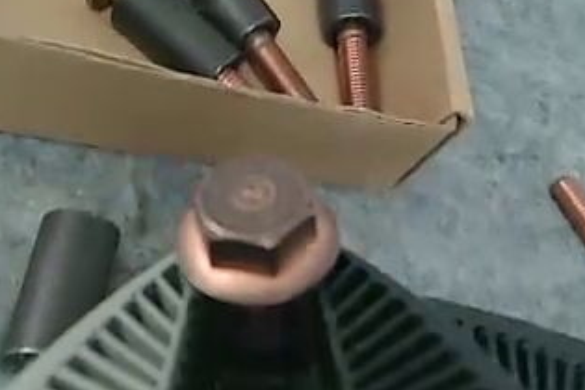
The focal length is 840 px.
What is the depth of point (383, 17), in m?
0.226
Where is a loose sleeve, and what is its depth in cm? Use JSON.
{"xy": [62, 281], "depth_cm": 15.5}
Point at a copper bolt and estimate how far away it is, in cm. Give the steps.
Pixel: (259, 231)
Endpoints: (194, 202), (327, 272)
Size in the image = √((327 − 194)² + (272 − 202)²) = 150 px
Physical size ≈ 2.0 cm
Distance = focal length × physical size / size in the image = 840 × 2.0 / 150 = 11.2 cm
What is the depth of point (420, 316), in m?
0.103
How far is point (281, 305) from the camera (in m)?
0.111
